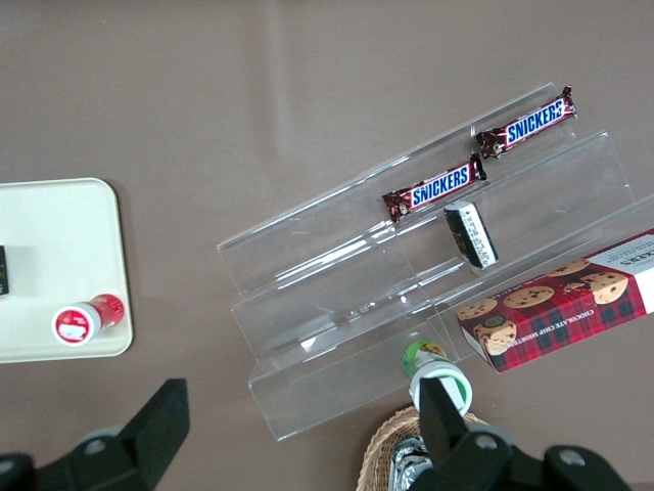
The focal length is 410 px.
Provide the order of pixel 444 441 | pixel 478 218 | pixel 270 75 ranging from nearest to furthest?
pixel 444 441
pixel 478 218
pixel 270 75

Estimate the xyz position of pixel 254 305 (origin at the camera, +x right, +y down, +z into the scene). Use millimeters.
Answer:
(-113, 90, 583)

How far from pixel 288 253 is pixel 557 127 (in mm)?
406

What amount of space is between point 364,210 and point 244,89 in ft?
0.769

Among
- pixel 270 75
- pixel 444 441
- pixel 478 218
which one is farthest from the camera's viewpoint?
pixel 270 75

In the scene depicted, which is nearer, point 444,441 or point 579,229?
point 444,441

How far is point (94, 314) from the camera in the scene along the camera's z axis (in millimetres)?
493

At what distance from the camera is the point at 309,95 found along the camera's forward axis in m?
0.560

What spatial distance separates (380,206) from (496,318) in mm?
231

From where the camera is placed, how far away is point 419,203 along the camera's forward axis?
1.659 ft

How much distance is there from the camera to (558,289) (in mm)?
404

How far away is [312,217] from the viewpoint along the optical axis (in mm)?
571

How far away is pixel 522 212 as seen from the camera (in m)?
0.572

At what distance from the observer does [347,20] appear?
550 mm

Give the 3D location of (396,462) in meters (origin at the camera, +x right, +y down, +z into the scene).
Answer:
(0.084, 0.291, 0.539)

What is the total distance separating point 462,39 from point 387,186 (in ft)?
0.726

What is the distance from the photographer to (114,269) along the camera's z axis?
58.5 centimetres

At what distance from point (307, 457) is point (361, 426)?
9.5 centimetres

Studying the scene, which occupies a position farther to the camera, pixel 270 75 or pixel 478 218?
pixel 270 75

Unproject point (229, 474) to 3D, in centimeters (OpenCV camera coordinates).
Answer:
(-15.8, 35.2, 62.0)

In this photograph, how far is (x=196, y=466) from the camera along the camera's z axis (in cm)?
62.1

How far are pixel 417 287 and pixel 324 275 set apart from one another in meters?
0.136

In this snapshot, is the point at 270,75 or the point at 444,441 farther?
the point at 270,75
